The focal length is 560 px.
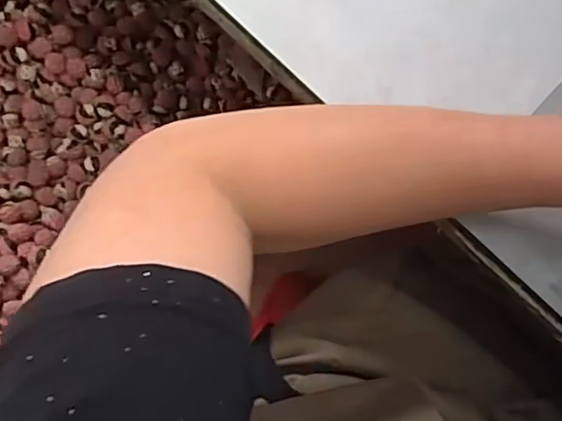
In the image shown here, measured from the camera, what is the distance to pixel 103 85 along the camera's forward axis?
61.2cm

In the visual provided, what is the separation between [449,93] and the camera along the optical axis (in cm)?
32.0

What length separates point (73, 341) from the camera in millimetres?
175

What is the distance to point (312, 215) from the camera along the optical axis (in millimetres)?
238

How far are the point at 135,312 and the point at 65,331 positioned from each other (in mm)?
20

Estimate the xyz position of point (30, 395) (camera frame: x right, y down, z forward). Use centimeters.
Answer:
(-6.7, 5.0, 16.2)

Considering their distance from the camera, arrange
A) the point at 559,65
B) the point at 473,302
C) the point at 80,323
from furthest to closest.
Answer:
1. the point at 473,302
2. the point at 559,65
3. the point at 80,323

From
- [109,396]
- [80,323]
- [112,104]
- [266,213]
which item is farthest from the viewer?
[112,104]

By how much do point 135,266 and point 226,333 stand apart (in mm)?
38

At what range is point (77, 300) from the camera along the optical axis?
7.43 inches

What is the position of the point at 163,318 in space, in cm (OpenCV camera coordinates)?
(-3.7, 3.4, 18.4)

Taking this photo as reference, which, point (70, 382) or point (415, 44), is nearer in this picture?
point (70, 382)

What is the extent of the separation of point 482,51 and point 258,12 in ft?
0.44

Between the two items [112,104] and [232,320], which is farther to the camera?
[112,104]

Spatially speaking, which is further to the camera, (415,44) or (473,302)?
(473,302)

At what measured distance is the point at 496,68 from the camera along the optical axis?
32.1 centimetres

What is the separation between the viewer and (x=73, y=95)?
615 millimetres

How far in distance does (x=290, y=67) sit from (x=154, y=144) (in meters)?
0.12

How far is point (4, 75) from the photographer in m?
0.62

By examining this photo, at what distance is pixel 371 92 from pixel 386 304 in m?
0.19

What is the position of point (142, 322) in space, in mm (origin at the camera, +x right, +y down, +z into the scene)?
(-42, 35, 180)

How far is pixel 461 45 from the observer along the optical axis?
32.3 centimetres

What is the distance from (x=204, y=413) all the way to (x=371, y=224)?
10.8cm
